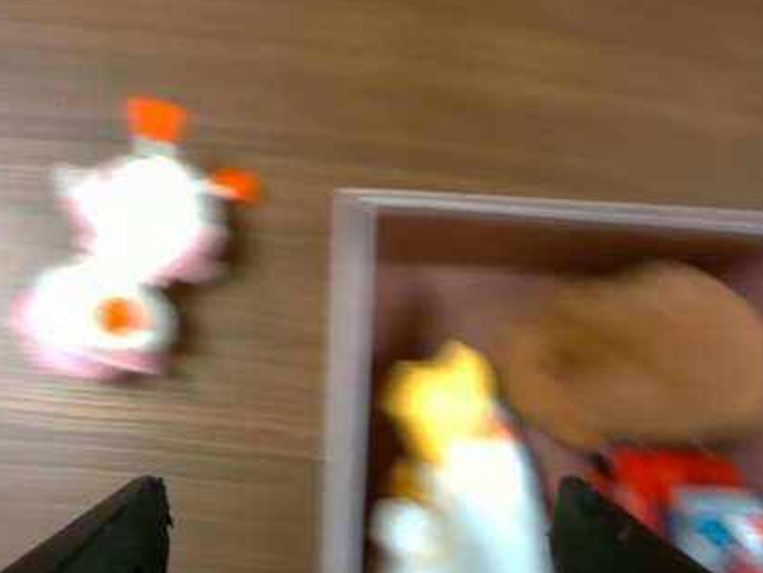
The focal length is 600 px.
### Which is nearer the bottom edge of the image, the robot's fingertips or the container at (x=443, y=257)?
the robot's fingertips

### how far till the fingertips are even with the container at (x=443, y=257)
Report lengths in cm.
20.3

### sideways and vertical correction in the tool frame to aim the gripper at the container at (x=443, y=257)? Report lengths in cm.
right 3.8, down 4.1

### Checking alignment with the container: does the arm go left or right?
right

